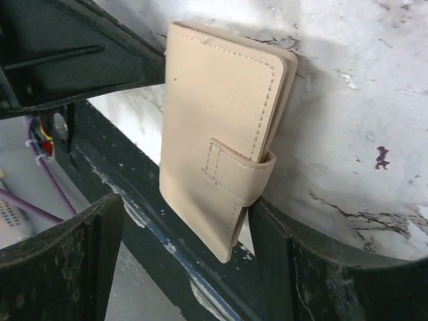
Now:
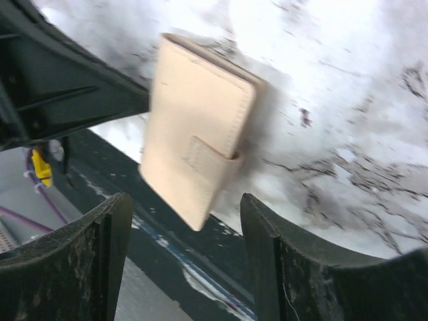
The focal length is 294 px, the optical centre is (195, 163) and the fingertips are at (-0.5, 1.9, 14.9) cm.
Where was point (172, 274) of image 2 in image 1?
[178, 282]
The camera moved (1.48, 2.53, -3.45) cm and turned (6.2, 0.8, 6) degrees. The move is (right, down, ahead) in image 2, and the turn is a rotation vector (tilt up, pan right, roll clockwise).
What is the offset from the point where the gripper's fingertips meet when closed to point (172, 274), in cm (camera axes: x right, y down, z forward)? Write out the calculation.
Same point in image 1: (178, 282)
Lens distortion: small
Without the rotation = (178, 282) rotated by (-6.2, -0.8, -6) degrees = (188, 322)
Parallax in y = 322 − 274 = 48 px
Pixels from centre = 322 − 163 = 159 px
Depth = (focal length × move down − pixels from centre × move ahead) / parallax = (294 × 2.53 − 159 × (-3.45)) / 48 = (743.82 − (-548.55)) / 48 = 1292.37 / 48 = 26.9 cm
Right of the camera = (x − centre x) × depth / focal length = (172 − 195) × 26.9 / 294 = -2.1 cm
Down from the camera = (y − centre y) × depth / focal length = (274 − 163) × 26.9 / 294 = 10.2 cm
From the fingertips = (right, down, depth) − fingertips = (-2.1, 10.2, 26.9) − (-0.5, 1.9, 14.9) = (-1.6, 8.3, 12.0) cm
Would the fingertips close on that exact spot? no
